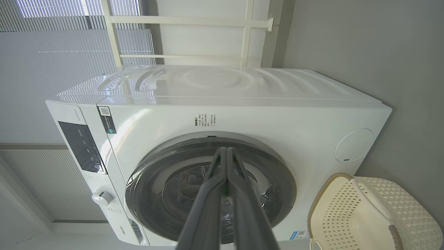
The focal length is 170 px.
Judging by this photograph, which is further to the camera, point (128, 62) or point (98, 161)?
point (128, 62)

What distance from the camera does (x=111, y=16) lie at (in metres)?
0.833

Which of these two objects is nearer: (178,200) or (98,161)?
(98,161)

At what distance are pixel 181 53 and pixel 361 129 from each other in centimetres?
94.4

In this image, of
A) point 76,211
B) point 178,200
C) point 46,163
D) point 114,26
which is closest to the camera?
point 178,200

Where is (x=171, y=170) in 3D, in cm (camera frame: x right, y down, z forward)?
(-11.6, 10.8, 40.2)

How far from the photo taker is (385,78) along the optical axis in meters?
0.405

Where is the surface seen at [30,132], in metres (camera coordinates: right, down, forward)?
(-1.447, 0.058, 1.224)

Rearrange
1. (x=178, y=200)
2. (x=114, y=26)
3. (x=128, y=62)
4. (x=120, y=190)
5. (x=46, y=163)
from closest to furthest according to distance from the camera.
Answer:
(x=120, y=190) < (x=178, y=200) < (x=114, y=26) < (x=128, y=62) < (x=46, y=163)

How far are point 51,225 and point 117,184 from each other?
85.45 inches

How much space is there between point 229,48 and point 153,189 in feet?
2.877

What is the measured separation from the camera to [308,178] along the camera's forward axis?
0.471m

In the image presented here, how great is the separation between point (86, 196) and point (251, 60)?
6.149 feet

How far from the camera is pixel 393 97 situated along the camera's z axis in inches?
15.23

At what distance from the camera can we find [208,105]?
0.351m

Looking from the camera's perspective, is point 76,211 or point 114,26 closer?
point 114,26

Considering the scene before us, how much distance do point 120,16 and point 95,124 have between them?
0.763 meters

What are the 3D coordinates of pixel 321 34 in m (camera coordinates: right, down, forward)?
(0.389, -0.351, 0.651)

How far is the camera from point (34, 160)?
4.298 ft

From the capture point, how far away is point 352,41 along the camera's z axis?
50.5cm

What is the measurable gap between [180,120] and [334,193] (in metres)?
0.457

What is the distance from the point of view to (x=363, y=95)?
1.409 feet

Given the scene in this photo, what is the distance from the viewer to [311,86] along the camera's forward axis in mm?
468
